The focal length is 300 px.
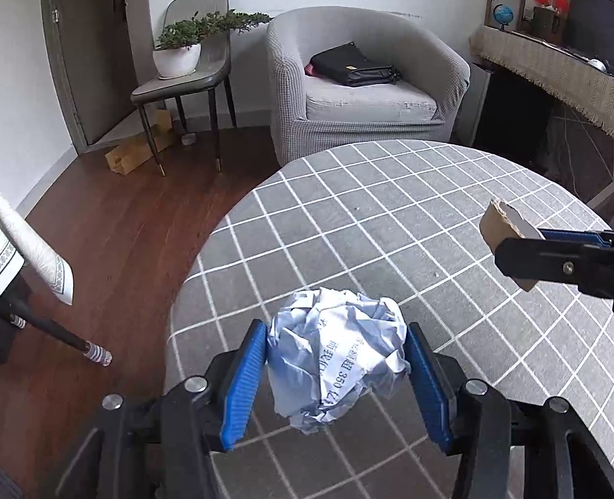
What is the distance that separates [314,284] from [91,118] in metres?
2.46

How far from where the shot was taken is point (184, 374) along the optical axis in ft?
0.53

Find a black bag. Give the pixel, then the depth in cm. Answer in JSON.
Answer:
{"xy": [352, 66], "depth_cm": 101.7}

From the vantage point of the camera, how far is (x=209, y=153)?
1.40 m

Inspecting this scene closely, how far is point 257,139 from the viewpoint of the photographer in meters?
1.48

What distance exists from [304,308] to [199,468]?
77mm

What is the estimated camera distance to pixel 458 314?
7.18 inches

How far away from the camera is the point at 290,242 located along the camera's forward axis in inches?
9.20

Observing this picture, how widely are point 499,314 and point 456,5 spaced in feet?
5.42

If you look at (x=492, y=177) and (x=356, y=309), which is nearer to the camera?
(x=356, y=309)

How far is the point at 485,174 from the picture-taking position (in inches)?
11.86

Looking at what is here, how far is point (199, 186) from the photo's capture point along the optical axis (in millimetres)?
1215

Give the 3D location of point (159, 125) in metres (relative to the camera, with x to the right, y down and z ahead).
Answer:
(-0.864, -0.702, 1.477)

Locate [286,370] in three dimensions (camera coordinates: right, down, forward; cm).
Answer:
(-0.8, 4.4, 10.4)

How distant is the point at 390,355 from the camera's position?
101 millimetres

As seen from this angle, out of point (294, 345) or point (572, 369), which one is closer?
point (294, 345)

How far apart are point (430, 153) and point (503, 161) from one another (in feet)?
0.37

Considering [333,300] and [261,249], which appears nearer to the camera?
[333,300]
